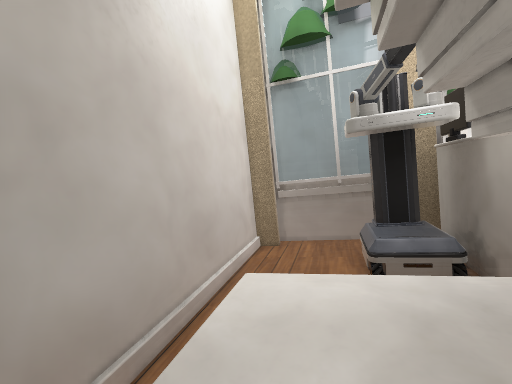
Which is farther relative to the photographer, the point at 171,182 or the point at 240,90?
the point at 240,90

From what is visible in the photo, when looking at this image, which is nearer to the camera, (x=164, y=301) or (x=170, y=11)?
(x=164, y=301)

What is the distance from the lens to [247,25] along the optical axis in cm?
235.9

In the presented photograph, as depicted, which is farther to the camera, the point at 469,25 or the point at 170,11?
the point at 170,11

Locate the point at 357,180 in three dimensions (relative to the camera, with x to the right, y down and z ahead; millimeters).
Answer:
(944, -107, 2369)

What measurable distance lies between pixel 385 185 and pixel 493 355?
120.8 centimetres

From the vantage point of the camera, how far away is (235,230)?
201.5cm

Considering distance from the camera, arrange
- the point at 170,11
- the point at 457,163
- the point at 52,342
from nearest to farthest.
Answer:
the point at 52,342 < the point at 170,11 < the point at 457,163

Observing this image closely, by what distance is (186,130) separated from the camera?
1.447 m

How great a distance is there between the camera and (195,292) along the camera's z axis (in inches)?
54.39

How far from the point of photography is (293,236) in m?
2.593

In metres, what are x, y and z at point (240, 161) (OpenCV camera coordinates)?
(-0.137, -0.269, 2.249)

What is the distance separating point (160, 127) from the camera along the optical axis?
1.228 m

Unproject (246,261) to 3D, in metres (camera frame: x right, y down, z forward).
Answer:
(-0.079, 0.575, 2.109)

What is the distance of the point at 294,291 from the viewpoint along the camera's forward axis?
1.102 metres

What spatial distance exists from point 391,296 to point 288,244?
1.521 m

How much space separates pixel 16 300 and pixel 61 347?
20.0 centimetres

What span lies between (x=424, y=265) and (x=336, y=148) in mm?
1253

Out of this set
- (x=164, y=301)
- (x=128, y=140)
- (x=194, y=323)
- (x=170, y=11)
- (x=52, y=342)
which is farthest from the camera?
(x=170, y=11)

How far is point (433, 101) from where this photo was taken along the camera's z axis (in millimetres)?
1436

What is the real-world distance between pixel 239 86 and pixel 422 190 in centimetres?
182.0

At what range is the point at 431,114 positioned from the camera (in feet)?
4.639

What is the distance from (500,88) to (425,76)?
0.863 feet
